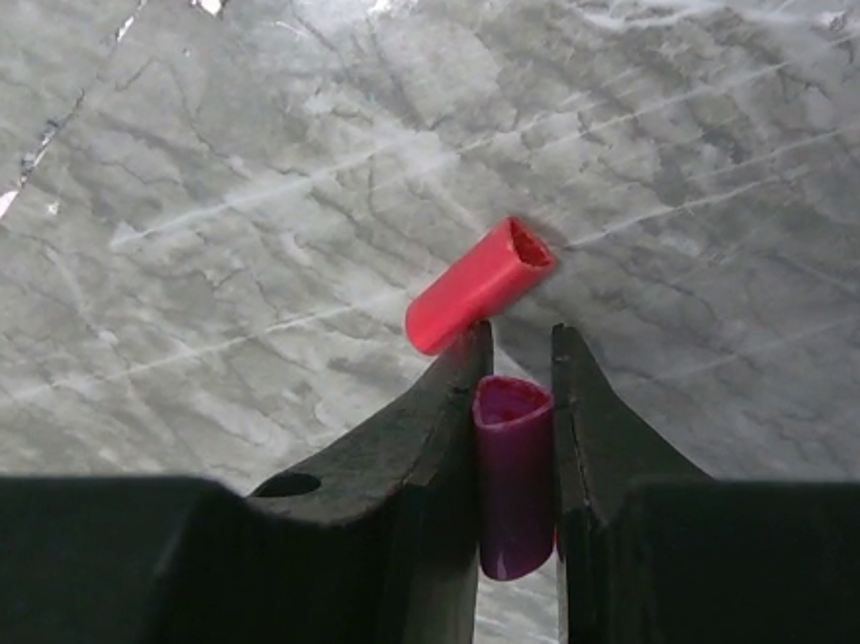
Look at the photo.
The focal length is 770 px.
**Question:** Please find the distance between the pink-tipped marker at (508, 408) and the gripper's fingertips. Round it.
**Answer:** approx. 4 centimeters

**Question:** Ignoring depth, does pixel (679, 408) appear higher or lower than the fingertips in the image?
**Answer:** lower

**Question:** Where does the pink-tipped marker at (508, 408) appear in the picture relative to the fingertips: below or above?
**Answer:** below

